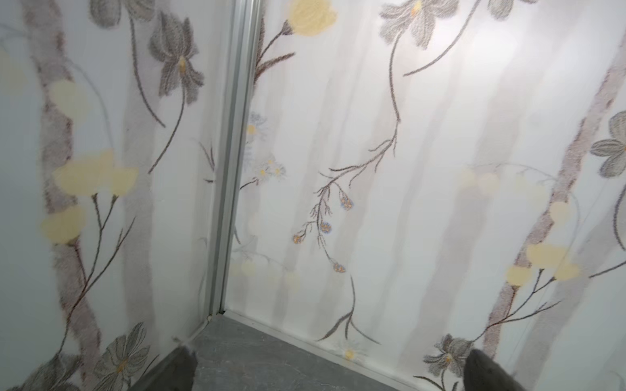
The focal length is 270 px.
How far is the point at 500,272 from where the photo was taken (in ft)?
1.423

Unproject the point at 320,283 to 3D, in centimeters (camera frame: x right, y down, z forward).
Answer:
(1.6, 16.5, 53.6)

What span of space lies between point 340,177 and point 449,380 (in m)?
0.423

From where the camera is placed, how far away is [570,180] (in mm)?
380

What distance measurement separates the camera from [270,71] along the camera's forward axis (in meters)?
0.465

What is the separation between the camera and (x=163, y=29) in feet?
1.067

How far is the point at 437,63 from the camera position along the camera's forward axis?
1.308 feet

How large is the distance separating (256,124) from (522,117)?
1.381 feet

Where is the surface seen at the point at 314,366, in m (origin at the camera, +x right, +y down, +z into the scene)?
(0.005, 0.305, 0.501)

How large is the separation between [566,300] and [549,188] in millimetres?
180

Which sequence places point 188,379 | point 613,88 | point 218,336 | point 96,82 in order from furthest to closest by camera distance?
point 218,336 → point 613,88 → point 96,82 → point 188,379

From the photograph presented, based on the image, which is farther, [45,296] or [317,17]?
[317,17]

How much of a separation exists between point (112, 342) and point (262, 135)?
363 mm

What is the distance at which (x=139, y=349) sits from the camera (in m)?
0.424

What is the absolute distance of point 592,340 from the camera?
1.343 feet

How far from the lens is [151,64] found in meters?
0.325

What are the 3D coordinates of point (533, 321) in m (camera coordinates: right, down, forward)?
(0.377, 0.201, 0.432)

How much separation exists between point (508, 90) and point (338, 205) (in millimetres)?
304

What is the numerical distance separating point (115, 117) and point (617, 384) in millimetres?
813

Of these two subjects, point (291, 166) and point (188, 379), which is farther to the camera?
point (291, 166)

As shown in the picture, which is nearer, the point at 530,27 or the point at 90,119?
the point at 90,119

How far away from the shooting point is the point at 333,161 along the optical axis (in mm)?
473

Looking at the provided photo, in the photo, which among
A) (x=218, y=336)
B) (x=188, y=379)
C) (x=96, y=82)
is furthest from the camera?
(x=218, y=336)
